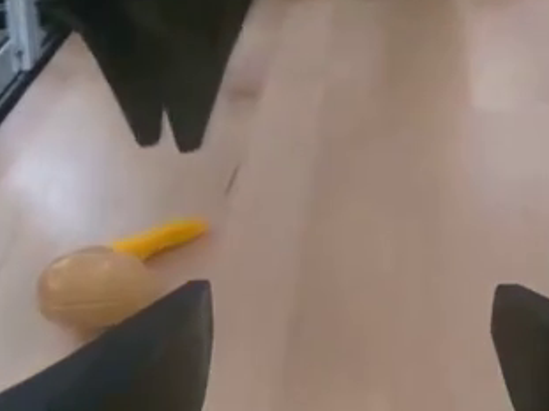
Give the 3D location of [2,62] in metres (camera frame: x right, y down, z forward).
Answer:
(-0.266, -0.140, 0.577)

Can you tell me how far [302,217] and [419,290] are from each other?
0.082 m

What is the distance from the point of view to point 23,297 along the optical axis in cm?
33.1

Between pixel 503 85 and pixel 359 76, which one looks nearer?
pixel 503 85

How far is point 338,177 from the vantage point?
334 millimetres

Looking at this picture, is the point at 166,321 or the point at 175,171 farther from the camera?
the point at 175,171

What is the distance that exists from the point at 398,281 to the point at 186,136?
119 mm

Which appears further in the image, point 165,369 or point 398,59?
point 398,59

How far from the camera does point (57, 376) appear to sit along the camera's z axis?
0.069m

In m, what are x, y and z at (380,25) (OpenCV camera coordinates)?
(0.083, -0.140, 0.447)

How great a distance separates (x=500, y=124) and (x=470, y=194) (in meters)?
0.061

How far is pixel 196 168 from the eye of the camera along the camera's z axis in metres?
0.376

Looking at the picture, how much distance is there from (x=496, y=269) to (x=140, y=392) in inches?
8.79

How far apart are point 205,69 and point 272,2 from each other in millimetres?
306

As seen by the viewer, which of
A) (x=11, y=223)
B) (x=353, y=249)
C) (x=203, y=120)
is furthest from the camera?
(x=11, y=223)

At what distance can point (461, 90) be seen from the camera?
362 mm

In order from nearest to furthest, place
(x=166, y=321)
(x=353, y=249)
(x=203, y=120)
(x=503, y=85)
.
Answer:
1. (x=166, y=321)
2. (x=203, y=120)
3. (x=353, y=249)
4. (x=503, y=85)

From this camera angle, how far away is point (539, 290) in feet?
0.805

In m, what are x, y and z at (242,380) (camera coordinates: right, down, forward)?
(-0.014, 0.078, 0.253)

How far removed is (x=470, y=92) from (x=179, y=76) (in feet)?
0.651

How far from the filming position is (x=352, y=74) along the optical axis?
0.408 m

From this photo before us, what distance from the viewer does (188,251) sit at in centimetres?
32.2

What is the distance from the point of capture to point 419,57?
401mm
